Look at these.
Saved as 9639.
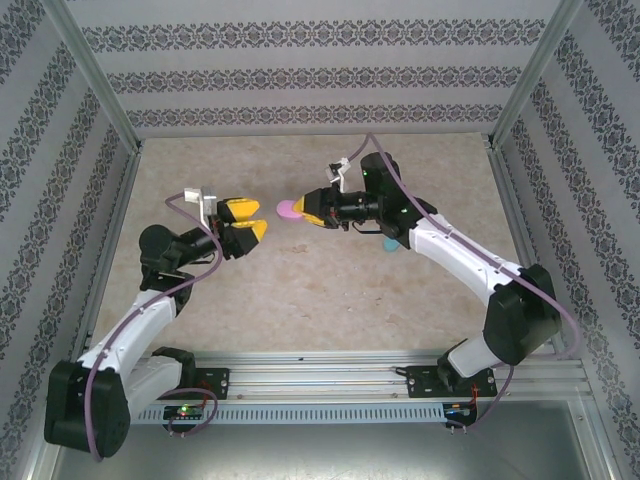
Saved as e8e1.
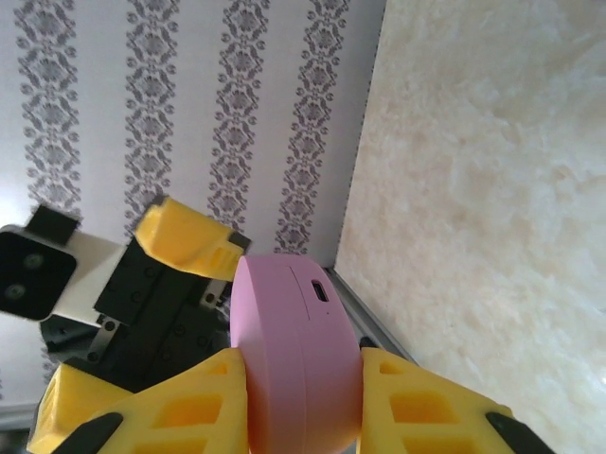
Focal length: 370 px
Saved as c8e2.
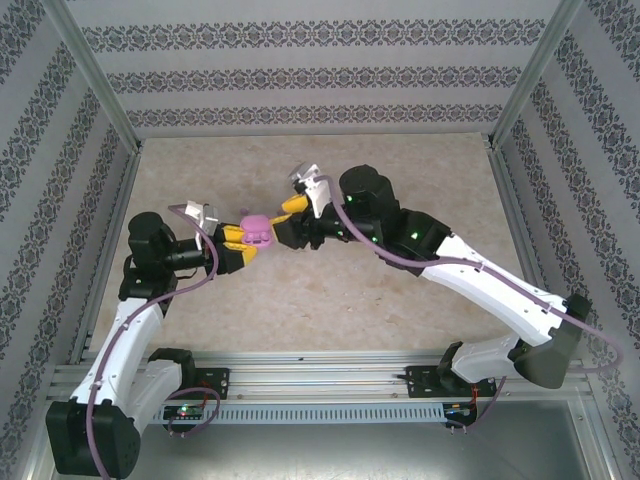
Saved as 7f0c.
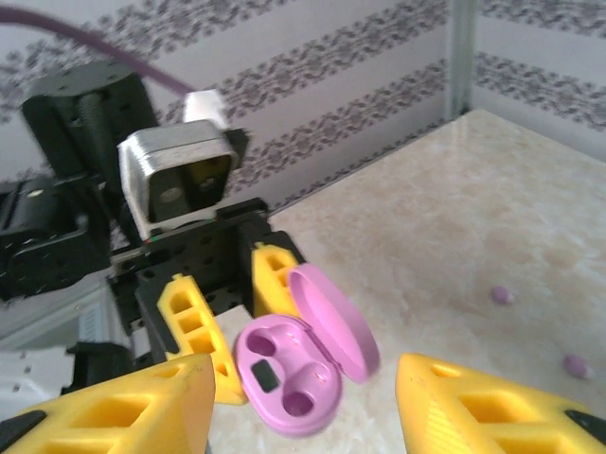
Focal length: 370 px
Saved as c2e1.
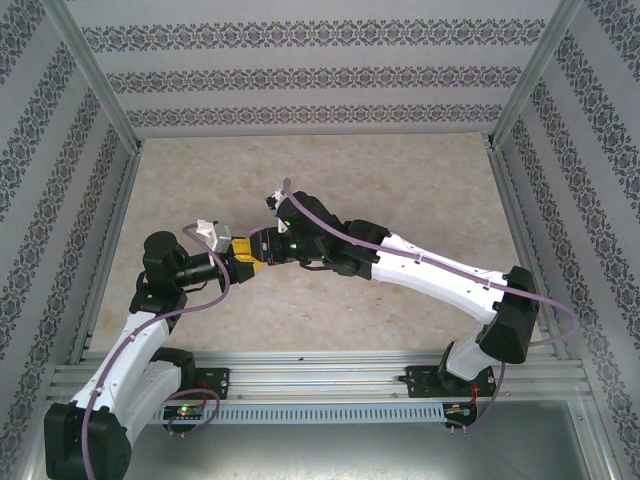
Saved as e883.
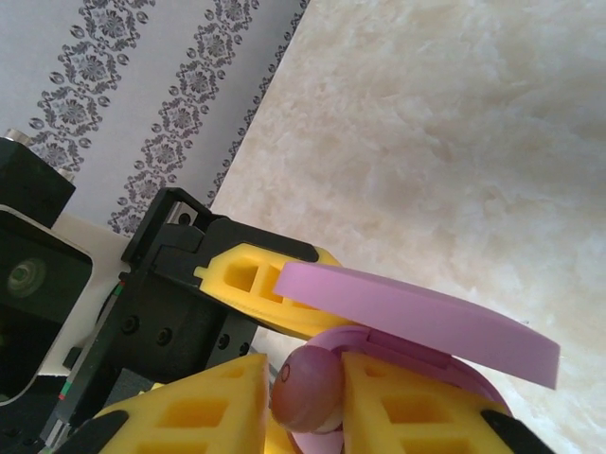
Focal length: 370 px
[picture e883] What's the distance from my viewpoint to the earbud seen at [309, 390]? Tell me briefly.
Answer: Maybe 80 mm.
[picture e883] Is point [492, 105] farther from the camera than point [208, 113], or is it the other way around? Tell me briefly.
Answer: Point [208, 113].
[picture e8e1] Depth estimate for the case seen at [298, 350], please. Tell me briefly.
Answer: 79 mm or so.
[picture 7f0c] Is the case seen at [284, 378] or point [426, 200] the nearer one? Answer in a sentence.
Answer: The case seen at [284, 378] is the nearer one.
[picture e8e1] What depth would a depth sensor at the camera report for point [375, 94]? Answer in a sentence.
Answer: I'd estimate 593 mm.
